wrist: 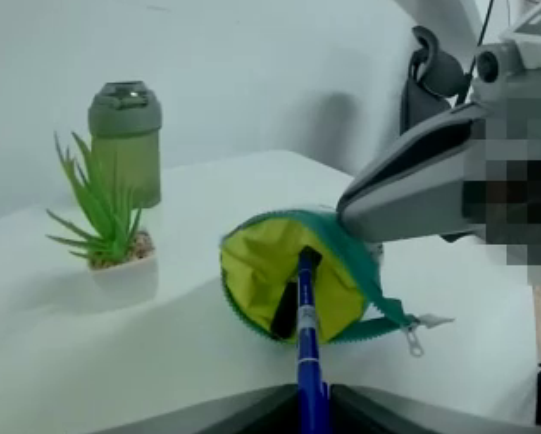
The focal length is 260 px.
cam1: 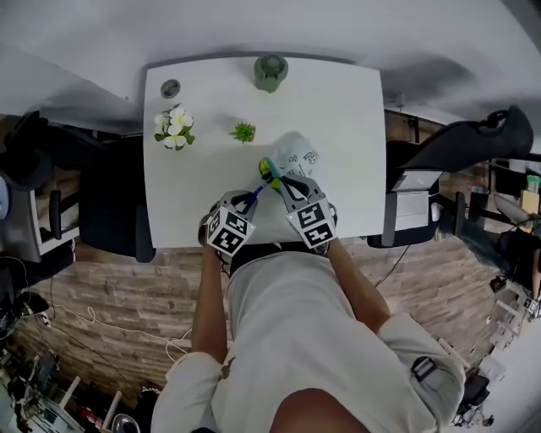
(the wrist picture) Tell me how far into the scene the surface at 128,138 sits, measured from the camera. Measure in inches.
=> 11.2 inches.
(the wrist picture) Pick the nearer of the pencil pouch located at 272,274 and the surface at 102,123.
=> The pencil pouch located at 272,274.
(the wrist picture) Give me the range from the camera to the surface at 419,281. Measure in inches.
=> 10.1 inches.
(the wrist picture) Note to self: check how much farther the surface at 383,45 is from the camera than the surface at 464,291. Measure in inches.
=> 24.4 inches.
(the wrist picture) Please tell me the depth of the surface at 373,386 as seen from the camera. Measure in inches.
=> 5.8 inches.
